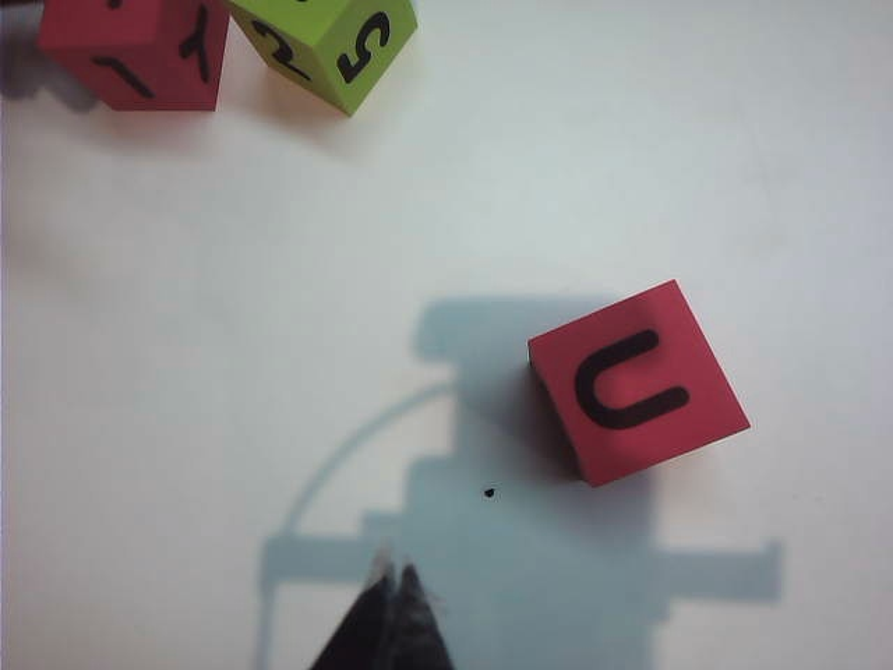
To pass between the lime green letter block located at 332,48 and the red block located at 631,373 without going around either, which side of the red block located at 631,373 should the fingers skim past, left or right? Format: JSON
=> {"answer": "left"}
If this image loads line by line from the top down, which of the red block located at 631,373 or the lime green letter block located at 332,48 appears on screen first? Format: JSON
=> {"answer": "the lime green letter block"}
Wiping the photo from its right edge toward its left edge, which gets reached sooner, the lime green letter block located at 332,48 or the red block located at 631,373? Format: JSON
=> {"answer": "the red block"}
